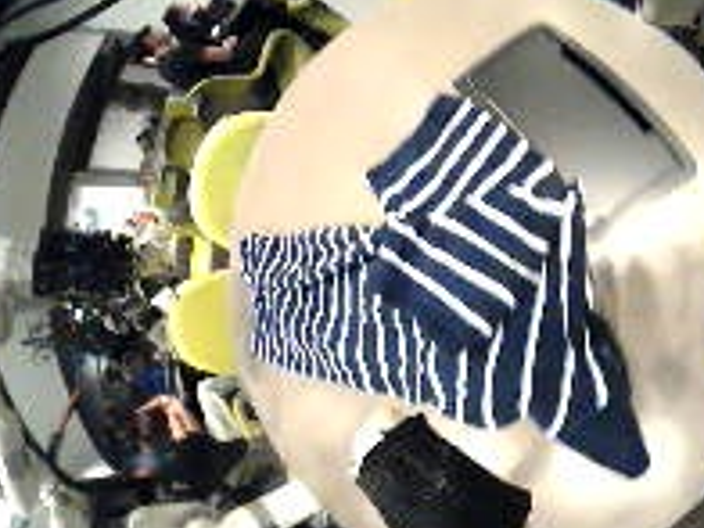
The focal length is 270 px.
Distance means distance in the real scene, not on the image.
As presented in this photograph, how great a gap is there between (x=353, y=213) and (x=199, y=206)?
1.991 ft

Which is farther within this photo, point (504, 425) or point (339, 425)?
point (339, 425)

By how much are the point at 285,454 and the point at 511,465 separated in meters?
0.47

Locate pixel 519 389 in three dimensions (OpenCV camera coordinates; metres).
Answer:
(0.113, 0.086, 0.150)

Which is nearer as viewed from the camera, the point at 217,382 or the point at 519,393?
the point at 519,393

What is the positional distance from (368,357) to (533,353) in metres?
0.18

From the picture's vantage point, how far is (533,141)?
203 millimetres

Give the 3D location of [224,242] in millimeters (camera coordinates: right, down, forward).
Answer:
(-382, -70, 795)

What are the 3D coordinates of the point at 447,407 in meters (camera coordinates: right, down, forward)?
(0.082, 0.128, 0.210)

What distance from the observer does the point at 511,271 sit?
177 millimetres

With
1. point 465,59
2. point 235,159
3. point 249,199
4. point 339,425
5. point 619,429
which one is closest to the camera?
point 619,429

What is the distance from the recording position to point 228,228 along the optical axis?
2.609ft

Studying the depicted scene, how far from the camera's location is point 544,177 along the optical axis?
0.618 ft

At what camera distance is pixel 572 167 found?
0.18 meters

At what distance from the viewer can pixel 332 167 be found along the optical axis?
404 millimetres

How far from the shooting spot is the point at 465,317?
0.20 m

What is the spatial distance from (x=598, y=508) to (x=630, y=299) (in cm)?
20.3

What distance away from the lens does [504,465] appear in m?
0.19

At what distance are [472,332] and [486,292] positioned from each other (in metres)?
0.03

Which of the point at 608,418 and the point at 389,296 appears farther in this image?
the point at 389,296

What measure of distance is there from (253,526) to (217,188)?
85.1 centimetres

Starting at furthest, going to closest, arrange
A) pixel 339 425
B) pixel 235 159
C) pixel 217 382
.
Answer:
pixel 217 382 → pixel 235 159 → pixel 339 425

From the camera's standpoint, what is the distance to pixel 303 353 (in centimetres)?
40.3
